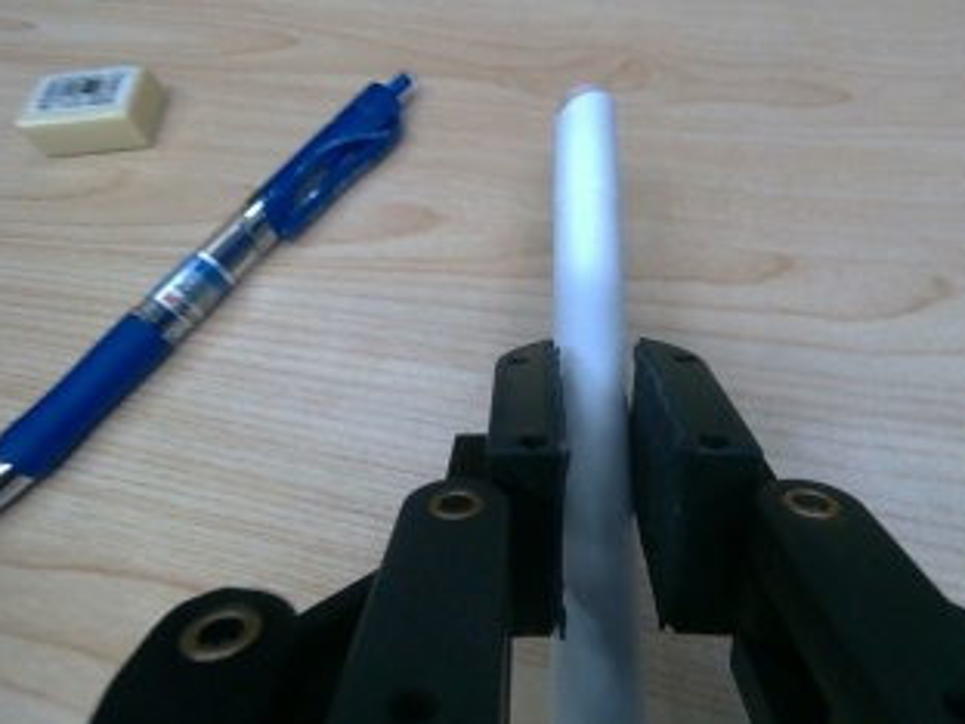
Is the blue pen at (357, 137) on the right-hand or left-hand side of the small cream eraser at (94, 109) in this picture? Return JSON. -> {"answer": "right"}
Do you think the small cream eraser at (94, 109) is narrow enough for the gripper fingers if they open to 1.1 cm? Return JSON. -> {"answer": false}
